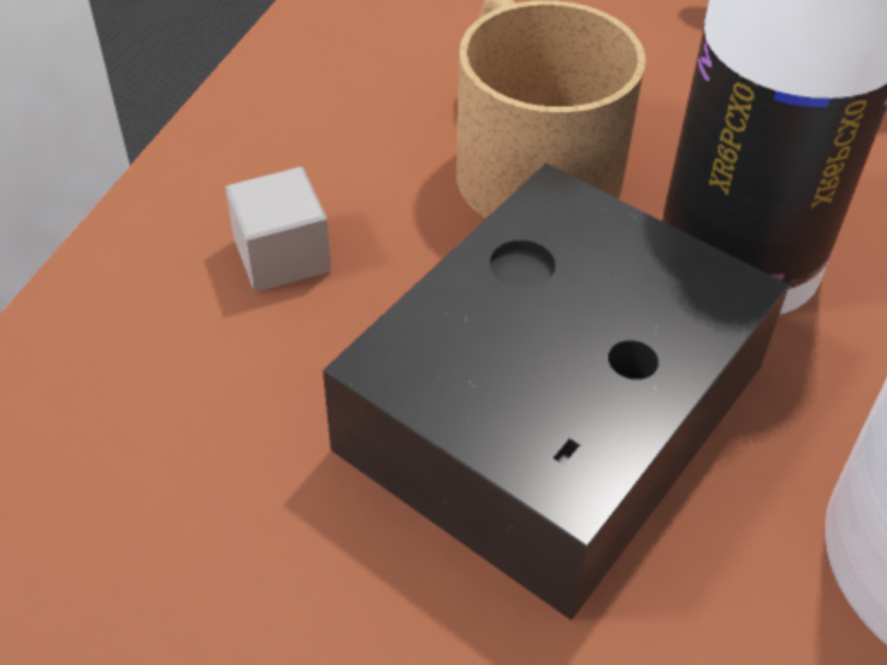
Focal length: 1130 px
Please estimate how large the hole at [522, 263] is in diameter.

2 cm

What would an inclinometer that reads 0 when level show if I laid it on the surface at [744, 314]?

0°

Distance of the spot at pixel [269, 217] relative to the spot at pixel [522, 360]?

12 cm

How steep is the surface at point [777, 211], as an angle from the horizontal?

90°

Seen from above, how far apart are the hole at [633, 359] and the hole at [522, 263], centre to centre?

5 cm

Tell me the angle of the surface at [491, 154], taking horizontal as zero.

90°

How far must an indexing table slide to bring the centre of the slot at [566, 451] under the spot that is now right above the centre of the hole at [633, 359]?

4 cm

